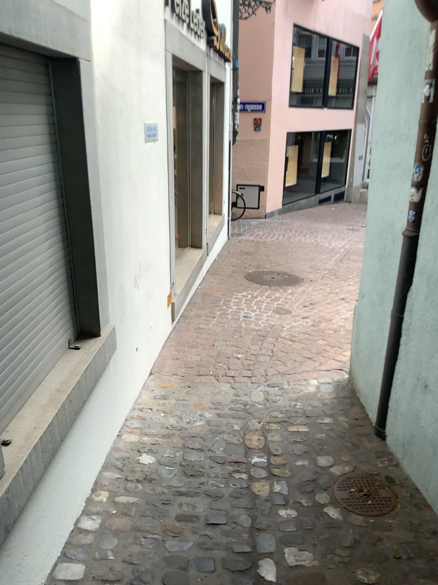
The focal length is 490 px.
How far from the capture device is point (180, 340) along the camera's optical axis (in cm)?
390

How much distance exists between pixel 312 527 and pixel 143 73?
252 cm

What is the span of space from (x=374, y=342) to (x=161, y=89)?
2116 millimetres

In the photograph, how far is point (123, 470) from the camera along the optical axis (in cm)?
229

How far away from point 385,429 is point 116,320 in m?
1.52

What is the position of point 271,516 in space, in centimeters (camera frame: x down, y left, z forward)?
(98, -23, 206)

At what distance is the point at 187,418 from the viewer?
2779 millimetres

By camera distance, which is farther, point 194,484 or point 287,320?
point 287,320

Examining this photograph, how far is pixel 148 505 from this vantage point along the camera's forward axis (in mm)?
2084

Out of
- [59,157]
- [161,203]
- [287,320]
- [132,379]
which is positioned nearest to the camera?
[59,157]

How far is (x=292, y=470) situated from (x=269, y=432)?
34 centimetres

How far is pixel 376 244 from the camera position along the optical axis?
2729 millimetres

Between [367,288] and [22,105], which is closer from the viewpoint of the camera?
[22,105]

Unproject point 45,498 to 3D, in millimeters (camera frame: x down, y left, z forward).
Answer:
(708, 577, 1622)

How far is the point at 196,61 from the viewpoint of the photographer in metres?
4.44

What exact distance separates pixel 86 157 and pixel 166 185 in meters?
1.67

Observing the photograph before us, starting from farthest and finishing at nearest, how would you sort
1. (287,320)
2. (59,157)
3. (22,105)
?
1. (287,320)
2. (59,157)
3. (22,105)

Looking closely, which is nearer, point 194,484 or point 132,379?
point 194,484

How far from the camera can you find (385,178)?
8.19ft

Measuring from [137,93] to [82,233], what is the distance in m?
0.95

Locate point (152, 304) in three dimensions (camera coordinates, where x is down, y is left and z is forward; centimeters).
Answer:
(12, 45, 334)

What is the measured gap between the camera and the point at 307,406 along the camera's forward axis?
9.64ft

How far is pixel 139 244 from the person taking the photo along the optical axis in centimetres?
284
